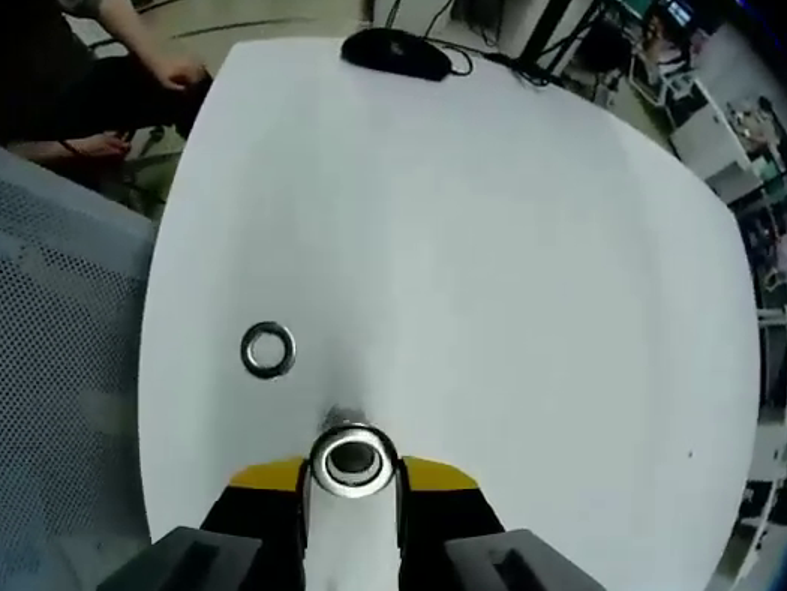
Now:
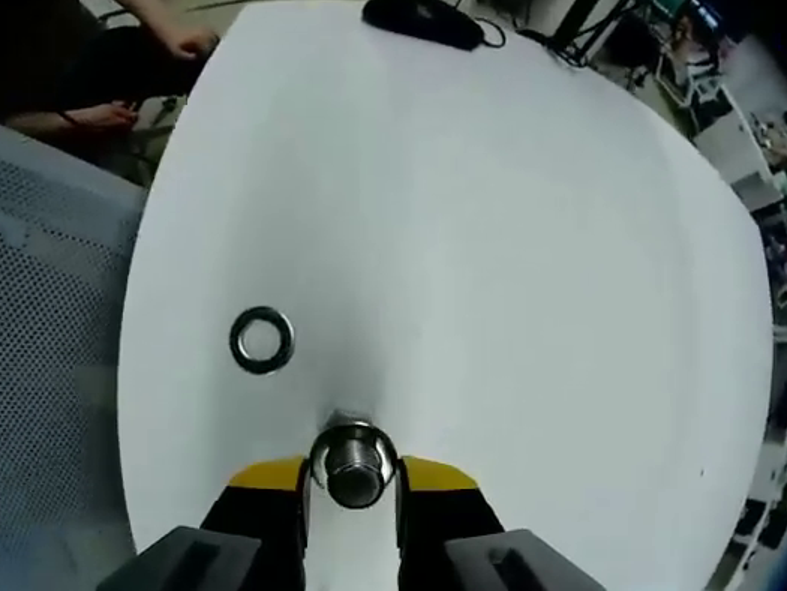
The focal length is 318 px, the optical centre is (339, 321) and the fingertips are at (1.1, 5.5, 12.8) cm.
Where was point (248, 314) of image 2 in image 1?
[255, 328]
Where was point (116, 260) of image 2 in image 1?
[132, 284]
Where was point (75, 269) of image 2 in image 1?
[93, 293]
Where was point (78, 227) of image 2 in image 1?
[92, 253]
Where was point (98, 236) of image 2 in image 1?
[112, 262]
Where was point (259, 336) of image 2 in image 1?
[266, 346]
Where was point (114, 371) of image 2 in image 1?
[131, 385]
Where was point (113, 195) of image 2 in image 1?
[123, 223]
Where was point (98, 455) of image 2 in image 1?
[115, 467]
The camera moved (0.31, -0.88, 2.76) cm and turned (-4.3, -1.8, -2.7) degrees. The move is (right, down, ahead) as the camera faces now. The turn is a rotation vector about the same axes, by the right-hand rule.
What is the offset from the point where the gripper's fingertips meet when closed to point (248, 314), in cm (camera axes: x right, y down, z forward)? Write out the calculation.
Match in image 1: (255, 328)
Lens distortion: small
Corrected for the turn = (255, 328) rotated by (4.3, 1.8, 2.7) degrees = (266, 300)
Disparity in x = 266 - 248 = 18 px
Pixels from centre = 266 - 339 = -73 px
Depth = (focal length * move right - pixels from centre * move ahead) / disparity = (318 * 0.31 - (-73) * 2.76) / 18 = (98.58 - (-201.48)) / 18 = 300.06 / 18 = 16.7 cm
Right of the camera ~ -5.0 cm
Down from the camera ~ -0.4 cm
Offset = (right, down, depth) - fingertips = (-5.0, -0.4, 16.7) - (1.1, 5.5, 12.8) = (-6.1, -5.9, 3.9) cm
Between the fingers? no
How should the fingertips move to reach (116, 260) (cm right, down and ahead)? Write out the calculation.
Match in image 1: (132, 284)
Lens distortion: too large to triangulate
Estimated depth ~ 17.9 cm
Right of the camera ~ -15.7 cm
Down from the camera ~ -4.3 cm
Offset = (right, down, depth) - fingertips = (-15.7, -4.3, 17.9) - (1.1, 5.5, 12.8) = (-16.8, -9.8, 5.1) cm
Between the fingers? no
